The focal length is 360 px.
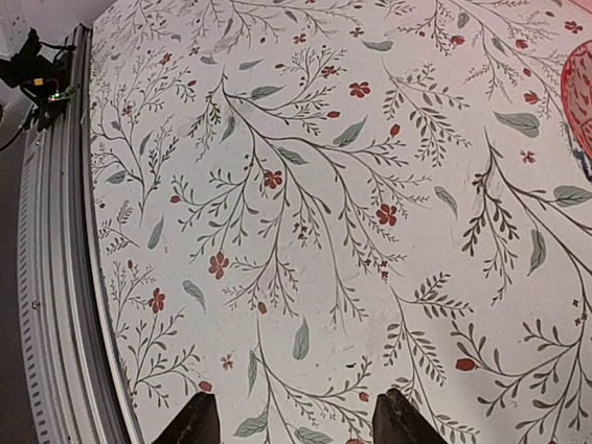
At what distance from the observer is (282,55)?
0.985ft

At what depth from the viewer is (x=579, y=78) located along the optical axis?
0.156 meters

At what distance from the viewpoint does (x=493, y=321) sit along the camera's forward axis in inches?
6.80

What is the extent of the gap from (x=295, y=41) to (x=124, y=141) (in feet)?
0.677

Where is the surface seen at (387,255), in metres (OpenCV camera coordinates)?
(0.055, 0.020, 0.209)

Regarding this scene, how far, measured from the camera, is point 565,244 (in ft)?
0.552

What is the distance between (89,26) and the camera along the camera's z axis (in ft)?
2.021

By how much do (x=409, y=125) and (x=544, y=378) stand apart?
18.2 cm

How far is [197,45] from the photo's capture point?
36.1cm

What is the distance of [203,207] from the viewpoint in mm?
274

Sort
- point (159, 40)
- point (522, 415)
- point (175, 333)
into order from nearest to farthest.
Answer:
1. point (522, 415)
2. point (175, 333)
3. point (159, 40)

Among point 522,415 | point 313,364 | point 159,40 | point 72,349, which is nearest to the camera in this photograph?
point 522,415

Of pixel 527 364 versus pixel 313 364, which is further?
pixel 313 364

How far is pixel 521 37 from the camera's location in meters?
0.219

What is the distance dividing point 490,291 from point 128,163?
33.5 cm

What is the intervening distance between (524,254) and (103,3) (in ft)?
2.762

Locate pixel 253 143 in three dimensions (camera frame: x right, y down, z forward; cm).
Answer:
(-3.3, -6.2, 27.6)

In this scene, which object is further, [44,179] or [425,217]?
[44,179]

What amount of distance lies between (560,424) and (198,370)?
0.767ft

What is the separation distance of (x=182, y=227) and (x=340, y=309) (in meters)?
0.143

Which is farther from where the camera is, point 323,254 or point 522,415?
point 323,254

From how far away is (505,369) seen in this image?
16.1 centimetres

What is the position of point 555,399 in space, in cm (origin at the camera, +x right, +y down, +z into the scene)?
(14.3, 9.7, 14.3)
